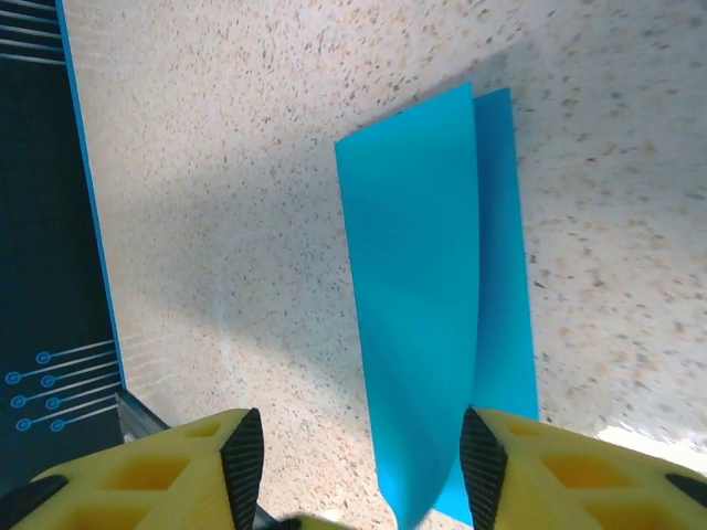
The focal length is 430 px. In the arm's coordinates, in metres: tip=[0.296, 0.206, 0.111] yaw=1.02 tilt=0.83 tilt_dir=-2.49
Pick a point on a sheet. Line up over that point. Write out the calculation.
Sheet: pixel (421, 309)
Going straight down, the gripper lands at: (554, 324)
Error right in the image ≈ -0.063 m
Error up in the image ≈ -0.007 m (measured parallel to the ground, though from here the point appears above the landing spot)
Image right, in the arm's axes = (cos(yaw), sin(yaw)) = (cos(1.02), sin(1.02)) = (0.523, 0.852)
Image up, in the arm's axes = (-sin(yaw), cos(yaw)) = (-0.852, 0.523)
Move = error right × image right + error up × image up = -0.063 × (0.523, 0.852) + (-0.007) × (-0.852, 0.523) = (-0.027, -0.057) m
New position = tip + move = (0.296, 0.206) + (-0.027, -0.057) = (0.269, 0.149) m
Length of the move = √((-0.027)² + (-0.057)²) = 0.063 m
Lined up before moving (within 0.02 m)? 0.063 ≥ 0.02, so no
